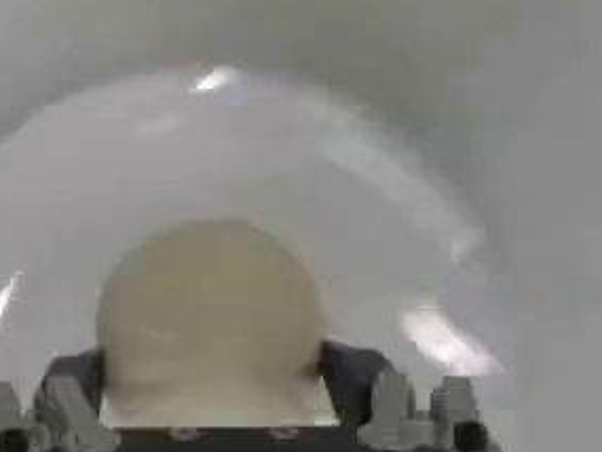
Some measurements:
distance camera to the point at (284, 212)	14.1 inches
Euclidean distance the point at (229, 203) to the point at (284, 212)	1.1 inches
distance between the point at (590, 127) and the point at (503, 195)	2.5 inches
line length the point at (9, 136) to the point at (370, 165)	7.3 inches
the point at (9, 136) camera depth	13.1 inches
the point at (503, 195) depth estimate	15.4 inches
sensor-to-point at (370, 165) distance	14.3 inches
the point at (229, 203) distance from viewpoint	13.8 inches
